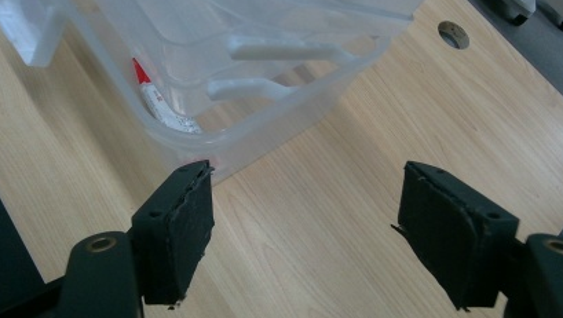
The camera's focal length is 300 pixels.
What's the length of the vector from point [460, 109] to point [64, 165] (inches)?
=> 15.8 in
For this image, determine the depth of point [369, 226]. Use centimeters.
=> 26.5 cm
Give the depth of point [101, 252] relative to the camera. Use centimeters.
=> 6.3 cm
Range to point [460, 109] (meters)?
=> 0.353 m
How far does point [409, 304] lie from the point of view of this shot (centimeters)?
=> 24.6 cm
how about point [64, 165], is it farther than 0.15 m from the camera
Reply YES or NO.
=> YES
